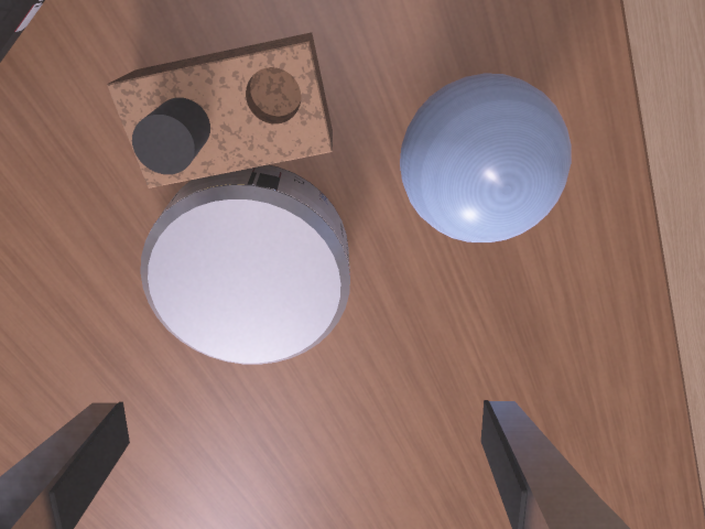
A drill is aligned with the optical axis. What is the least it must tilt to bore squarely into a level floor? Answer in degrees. 29 deg
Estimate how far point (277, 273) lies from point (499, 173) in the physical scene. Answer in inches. 3.7 inches
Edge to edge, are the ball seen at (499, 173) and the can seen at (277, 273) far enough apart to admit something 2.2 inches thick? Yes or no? No
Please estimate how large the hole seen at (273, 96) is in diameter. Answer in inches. 0.7 inches
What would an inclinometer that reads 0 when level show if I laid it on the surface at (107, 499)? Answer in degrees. 0 deg
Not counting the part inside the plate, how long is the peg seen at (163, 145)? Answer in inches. 1.0 inches
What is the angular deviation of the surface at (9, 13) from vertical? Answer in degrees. 15 deg
